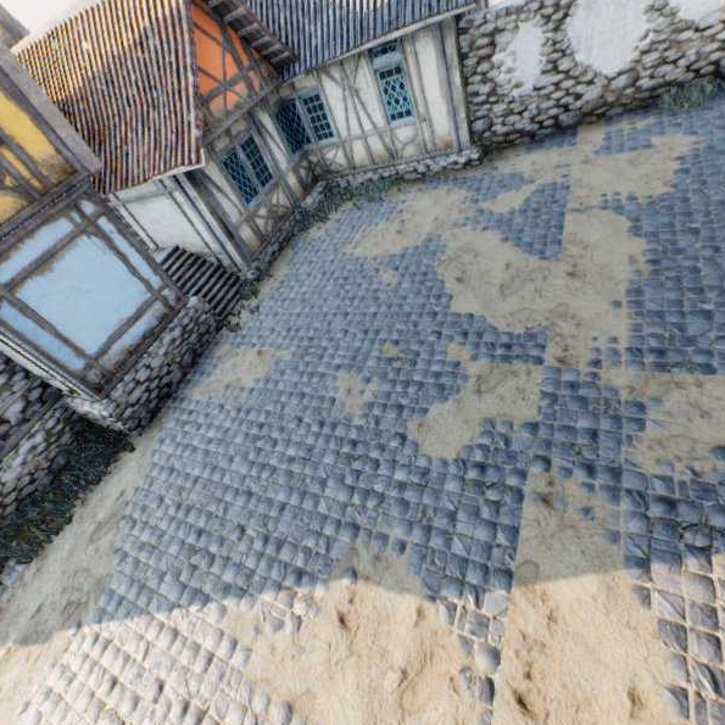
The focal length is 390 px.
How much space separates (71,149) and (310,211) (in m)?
6.41

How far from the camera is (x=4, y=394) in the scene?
7638 mm

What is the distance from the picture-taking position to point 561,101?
32.6 ft

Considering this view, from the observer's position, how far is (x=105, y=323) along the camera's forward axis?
305 inches

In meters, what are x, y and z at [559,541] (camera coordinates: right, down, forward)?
(2.22, 2.02, 4.38)

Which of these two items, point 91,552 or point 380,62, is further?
point 380,62

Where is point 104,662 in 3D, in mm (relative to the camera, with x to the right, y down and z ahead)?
(-3572, 4148, 5277)

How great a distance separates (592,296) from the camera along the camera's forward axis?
6.50 meters

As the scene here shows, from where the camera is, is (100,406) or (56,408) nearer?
(100,406)

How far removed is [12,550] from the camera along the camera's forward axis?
7254 mm

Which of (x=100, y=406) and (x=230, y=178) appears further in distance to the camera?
(x=230, y=178)

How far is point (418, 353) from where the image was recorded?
23.0 ft

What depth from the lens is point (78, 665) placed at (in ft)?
17.6

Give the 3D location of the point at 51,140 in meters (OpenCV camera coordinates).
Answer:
(-5.48, -3.91, 6.89)

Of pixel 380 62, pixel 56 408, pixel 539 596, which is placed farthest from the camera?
pixel 380 62

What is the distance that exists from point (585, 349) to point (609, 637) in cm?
371

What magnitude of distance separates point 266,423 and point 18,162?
6.02 metres

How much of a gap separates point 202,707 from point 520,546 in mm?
4191

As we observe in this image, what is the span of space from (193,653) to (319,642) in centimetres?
179

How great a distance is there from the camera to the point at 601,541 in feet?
14.0

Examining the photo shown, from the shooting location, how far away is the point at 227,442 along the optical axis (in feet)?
23.7

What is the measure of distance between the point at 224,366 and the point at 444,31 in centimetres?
912

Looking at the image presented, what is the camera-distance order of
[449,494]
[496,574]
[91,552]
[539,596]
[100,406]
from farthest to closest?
[100,406] → [91,552] → [449,494] → [496,574] → [539,596]
